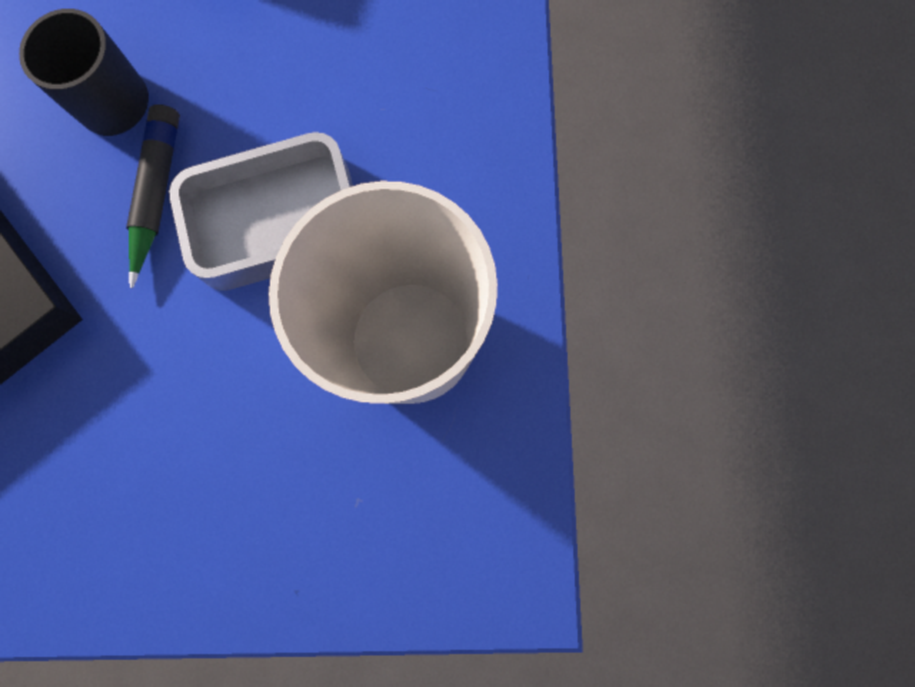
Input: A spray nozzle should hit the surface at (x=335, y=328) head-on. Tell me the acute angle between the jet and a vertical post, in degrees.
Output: roughly 82°
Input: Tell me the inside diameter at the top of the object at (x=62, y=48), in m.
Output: roughly 0.035 meters
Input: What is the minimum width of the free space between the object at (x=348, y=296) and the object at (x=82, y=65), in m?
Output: roughly 0.138 meters
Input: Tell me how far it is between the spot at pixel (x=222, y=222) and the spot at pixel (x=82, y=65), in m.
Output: roughly 0.106 meters
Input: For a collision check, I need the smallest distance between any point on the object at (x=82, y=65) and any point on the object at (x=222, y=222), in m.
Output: roughly 0.047 meters
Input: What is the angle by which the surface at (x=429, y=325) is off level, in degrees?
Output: roughly 0°
